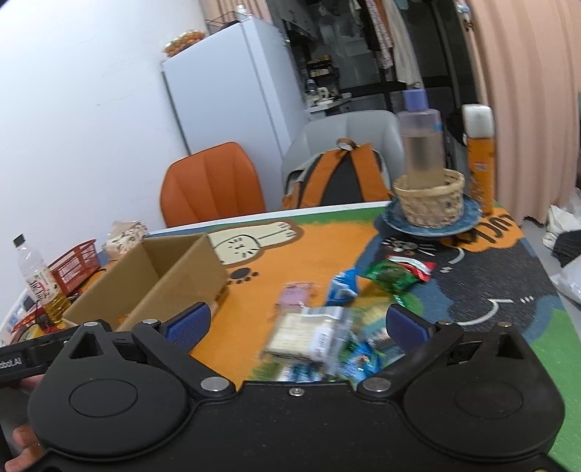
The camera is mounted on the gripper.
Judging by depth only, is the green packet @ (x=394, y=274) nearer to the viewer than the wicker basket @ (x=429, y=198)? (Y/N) Y
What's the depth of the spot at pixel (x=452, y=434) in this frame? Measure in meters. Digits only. 0.035
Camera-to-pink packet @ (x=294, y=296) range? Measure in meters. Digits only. 0.328
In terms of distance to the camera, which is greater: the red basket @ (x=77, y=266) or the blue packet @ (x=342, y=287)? red basket
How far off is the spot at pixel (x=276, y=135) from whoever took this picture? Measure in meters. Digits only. 1.165
